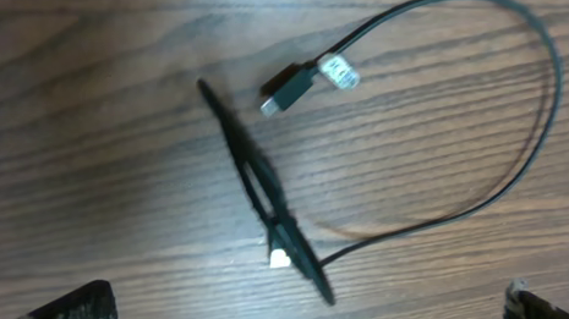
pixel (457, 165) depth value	234 mm
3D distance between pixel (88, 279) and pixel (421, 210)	193 mm
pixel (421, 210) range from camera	243 mm
